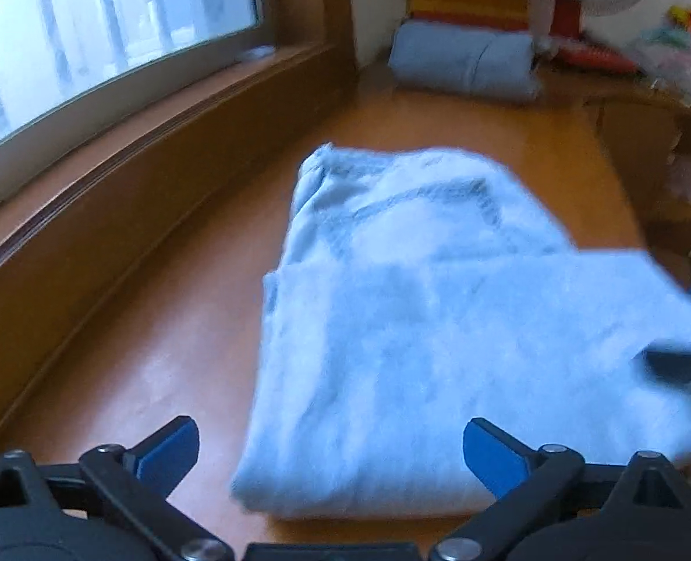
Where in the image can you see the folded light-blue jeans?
(438,341)

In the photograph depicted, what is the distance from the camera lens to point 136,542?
0.06 metres

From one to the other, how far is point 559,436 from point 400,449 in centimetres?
6.7

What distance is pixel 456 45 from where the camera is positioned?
0.54 metres

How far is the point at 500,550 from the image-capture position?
0.183 feet

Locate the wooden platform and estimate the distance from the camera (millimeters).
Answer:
(158, 341), 251 millimeters

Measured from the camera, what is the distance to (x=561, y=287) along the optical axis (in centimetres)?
21.9

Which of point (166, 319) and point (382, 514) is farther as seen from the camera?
point (166, 319)

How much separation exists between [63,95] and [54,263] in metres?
0.23

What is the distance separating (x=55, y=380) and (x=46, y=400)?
15mm

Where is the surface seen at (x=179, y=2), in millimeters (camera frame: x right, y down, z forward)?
(-207, -367, 451)

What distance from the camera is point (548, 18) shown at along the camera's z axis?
0.89 m

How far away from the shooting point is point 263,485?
14.4cm

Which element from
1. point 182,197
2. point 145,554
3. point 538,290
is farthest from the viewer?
point 182,197

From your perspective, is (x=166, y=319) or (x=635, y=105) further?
(x=635, y=105)

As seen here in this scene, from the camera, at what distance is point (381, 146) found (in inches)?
17.66

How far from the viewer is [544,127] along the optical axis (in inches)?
19.37

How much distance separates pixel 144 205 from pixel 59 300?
9.9 cm

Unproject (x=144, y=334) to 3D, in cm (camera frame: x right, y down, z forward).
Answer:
(-12.8, 3.2, 25.7)
